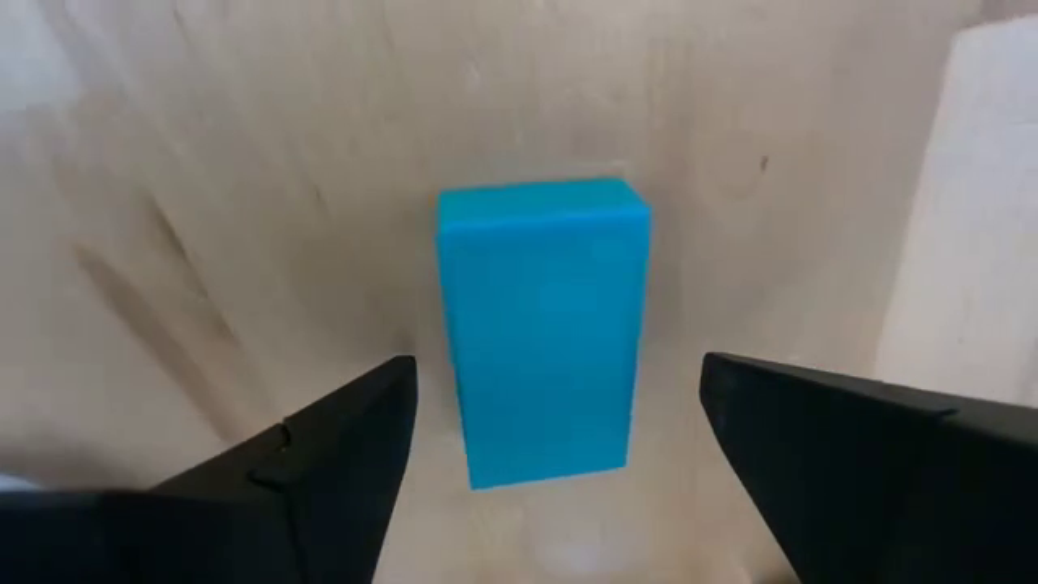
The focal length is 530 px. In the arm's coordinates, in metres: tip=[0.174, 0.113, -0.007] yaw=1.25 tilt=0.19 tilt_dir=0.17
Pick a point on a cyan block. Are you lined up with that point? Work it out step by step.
Cyan block: pixel (542, 331)
Spot straight below the gripper: (568, 379)
Error right in the picture ≈ -0.007 m
Error up in the picture ≈ 0.018 m
Picture right, in the arm's axes = (cos(yaw), sin(yaw)) = (cos(1.25), sin(1.25)) = (0.315, 0.949)
Picture up, in the arm's axes = (-sin(yaw), cos(yaw)) = (-0.949, 0.315)
Move = error right * picture right + error up * picture up = -0.007 * (0.315, 0.949) + 0.018 * (-0.949, 0.315) = (-0.019, -0.001) m
Goal = tip + move = (0.174, 0.113) + (-0.019, -0.001) = (0.155, 0.112) m
Length of the move = sqrt((-0.019)^2 + (-0.001)^2) = 0.019 m
Lined up (within 0.02 m)? 0.019 < 0.02, so yes
